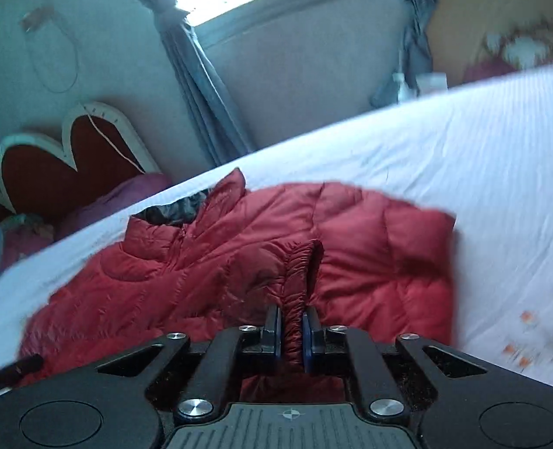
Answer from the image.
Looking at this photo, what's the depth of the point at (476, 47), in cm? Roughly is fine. 100 centimetres
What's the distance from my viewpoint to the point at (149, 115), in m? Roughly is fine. 1.27 metres
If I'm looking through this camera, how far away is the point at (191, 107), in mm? 1134 millimetres
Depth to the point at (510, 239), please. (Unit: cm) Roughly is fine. 21 centimetres
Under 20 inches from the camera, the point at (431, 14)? No
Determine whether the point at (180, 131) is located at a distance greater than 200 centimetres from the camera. No
